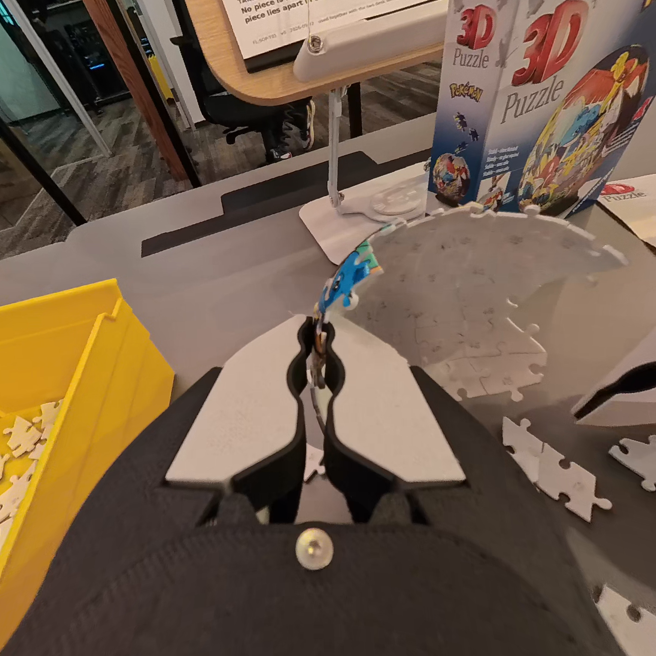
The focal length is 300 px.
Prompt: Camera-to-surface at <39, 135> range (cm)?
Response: Around 416.9 cm

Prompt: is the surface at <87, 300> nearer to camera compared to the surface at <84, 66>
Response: Yes

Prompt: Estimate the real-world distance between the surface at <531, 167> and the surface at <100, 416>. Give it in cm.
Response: Around 35.7 cm

